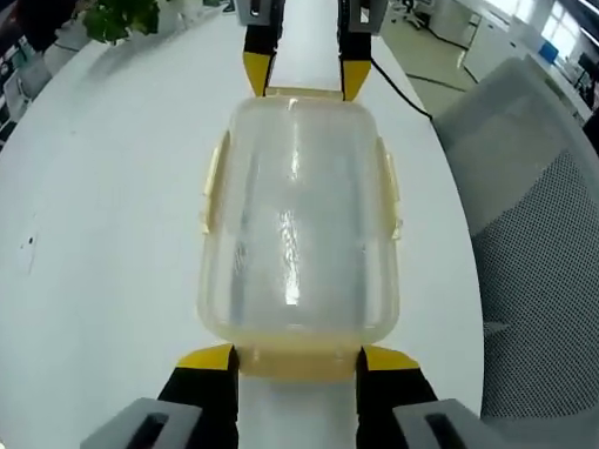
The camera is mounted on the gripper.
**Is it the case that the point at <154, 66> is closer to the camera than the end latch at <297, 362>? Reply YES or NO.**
NO

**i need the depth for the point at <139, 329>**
about 179 millimetres

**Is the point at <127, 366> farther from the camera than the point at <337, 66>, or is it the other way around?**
the point at <337, 66>

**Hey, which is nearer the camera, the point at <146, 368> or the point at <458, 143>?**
the point at <146, 368>

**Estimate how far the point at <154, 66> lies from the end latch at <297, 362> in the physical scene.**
about 551 millimetres

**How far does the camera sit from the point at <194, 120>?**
about 284 millimetres

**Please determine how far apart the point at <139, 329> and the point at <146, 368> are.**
about 37 millimetres

